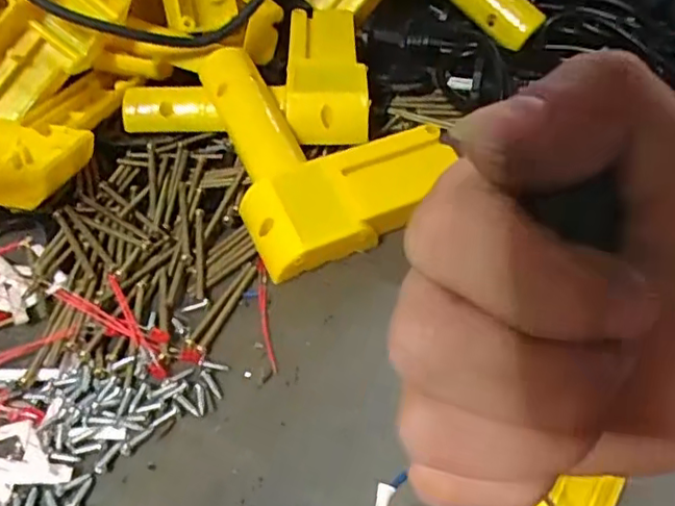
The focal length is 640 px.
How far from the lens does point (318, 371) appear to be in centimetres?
28.3

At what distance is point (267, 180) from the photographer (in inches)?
12.62

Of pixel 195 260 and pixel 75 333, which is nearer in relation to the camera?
pixel 75 333

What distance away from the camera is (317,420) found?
0.873ft

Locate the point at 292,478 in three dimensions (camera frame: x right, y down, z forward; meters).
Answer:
(-0.018, 0.088, 0.249)

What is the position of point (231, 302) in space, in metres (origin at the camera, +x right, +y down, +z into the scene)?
(-0.051, 0.024, 0.310)

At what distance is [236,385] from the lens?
27.9 centimetres

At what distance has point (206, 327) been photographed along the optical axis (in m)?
0.30

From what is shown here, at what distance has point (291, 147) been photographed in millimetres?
349

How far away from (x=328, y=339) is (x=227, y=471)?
0.07 m

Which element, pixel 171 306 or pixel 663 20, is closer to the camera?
pixel 171 306

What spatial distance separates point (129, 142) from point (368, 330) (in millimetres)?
187

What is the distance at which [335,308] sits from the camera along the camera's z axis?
0.31m

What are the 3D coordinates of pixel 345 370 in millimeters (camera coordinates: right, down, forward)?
(3, 52, 282)

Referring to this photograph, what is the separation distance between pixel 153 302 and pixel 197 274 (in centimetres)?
2.6

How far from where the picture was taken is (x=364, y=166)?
0.33 m

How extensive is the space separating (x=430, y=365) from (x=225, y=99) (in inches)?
10.98

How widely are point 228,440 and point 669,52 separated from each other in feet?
1.23

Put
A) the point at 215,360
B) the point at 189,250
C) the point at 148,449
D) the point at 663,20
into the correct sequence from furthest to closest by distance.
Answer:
the point at 663,20
the point at 189,250
the point at 215,360
the point at 148,449

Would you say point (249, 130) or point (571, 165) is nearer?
point (571, 165)

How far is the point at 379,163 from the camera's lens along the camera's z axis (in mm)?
336

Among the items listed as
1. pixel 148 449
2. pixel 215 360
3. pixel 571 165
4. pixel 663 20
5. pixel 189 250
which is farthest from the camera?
pixel 663 20

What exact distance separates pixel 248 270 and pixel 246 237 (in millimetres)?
19
